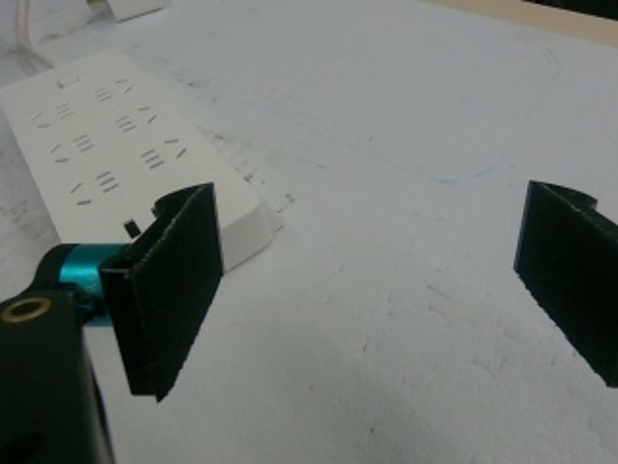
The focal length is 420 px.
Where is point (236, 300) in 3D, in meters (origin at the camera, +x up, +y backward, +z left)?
(-0.033, -0.202, 0.034)

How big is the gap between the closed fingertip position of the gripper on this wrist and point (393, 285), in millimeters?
91

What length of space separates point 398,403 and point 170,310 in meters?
0.113

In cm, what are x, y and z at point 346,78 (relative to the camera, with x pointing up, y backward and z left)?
(11.5, -31.2, -2.9)

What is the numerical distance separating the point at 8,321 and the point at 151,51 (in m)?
0.361

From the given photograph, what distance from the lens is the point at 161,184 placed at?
0.216 meters

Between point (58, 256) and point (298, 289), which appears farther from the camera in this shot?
point (298, 289)

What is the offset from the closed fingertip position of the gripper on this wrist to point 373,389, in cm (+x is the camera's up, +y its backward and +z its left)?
(-5.7, -5.7, -1.0)

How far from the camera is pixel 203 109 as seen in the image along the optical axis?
1.008 feet

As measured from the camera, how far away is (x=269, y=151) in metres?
0.269

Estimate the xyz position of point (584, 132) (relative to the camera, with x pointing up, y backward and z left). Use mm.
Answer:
(61, -246, -169)

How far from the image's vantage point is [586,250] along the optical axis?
81 millimetres

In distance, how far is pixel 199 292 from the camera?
0.099 metres

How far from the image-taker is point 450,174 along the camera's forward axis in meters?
0.237

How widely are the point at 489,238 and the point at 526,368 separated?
67mm

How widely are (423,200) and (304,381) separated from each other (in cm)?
11.6

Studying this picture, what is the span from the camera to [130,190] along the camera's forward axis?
21.6 centimetres

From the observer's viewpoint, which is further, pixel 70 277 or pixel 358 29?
pixel 358 29

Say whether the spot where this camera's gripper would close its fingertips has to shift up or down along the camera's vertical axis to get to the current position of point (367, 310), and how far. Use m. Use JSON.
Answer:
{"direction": "down", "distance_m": 0.029}

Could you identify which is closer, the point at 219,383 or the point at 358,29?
the point at 219,383

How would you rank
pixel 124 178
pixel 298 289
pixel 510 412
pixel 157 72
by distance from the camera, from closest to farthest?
pixel 510 412
pixel 298 289
pixel 124 178
pixel 157 72

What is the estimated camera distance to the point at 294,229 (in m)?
0.226

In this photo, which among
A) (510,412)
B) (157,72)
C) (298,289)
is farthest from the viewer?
(157,72)

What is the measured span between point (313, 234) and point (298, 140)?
0.079 meters

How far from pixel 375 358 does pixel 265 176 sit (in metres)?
0.128

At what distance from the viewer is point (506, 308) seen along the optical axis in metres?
0.182

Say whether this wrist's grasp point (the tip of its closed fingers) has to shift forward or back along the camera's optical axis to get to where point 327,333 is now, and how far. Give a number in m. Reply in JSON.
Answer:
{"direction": "forward", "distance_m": 0.074}
